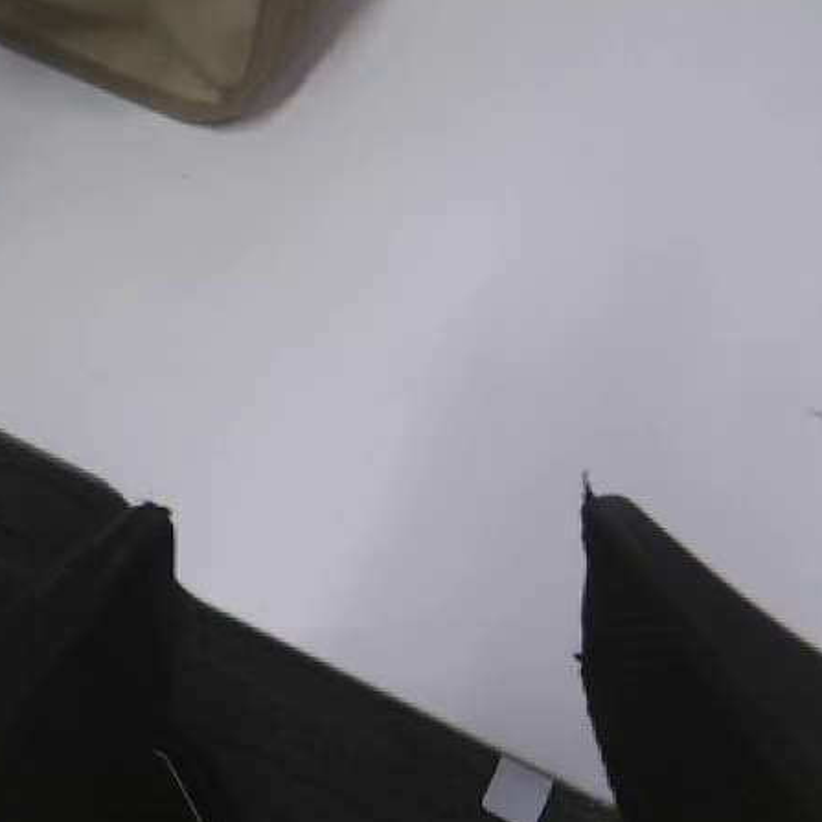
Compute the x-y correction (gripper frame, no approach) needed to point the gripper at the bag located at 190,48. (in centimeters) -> Left: 8.0 centimetres, then up: 4.4 centimetres.
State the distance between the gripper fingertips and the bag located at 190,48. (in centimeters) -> 34.7 centimetres.
